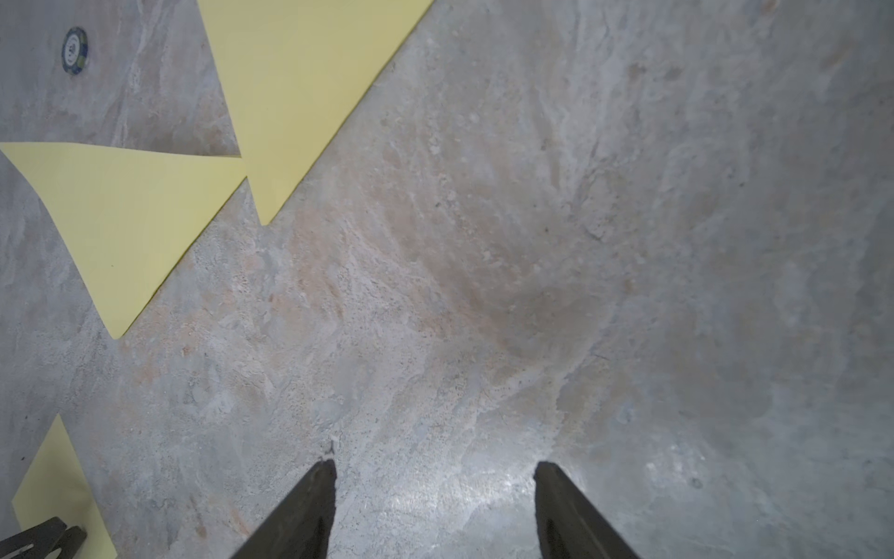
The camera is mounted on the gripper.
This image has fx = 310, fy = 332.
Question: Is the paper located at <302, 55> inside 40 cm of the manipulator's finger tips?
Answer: Yes.

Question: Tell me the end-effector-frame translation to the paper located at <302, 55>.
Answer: Left: 7.2 cm, then up: 12.1 cm, then forward: 14.2 cm.

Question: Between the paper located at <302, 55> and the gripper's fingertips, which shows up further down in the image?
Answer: The gripper's fingertips.

